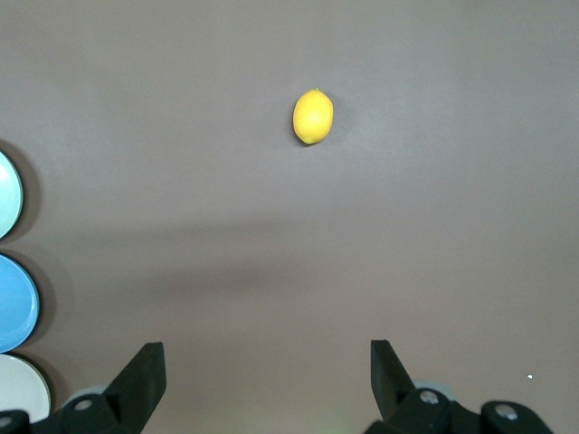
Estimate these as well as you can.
Query: What's the forward offset of the lemon from the fingertips along the tool axis? I need it in millimeters. Answer in JSON.
Result: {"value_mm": 397}
Query: How far should you strafe to line up with the lemon? I need it in millimeters. Answer in JSON. Positive means right.
Result: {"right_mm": 49}
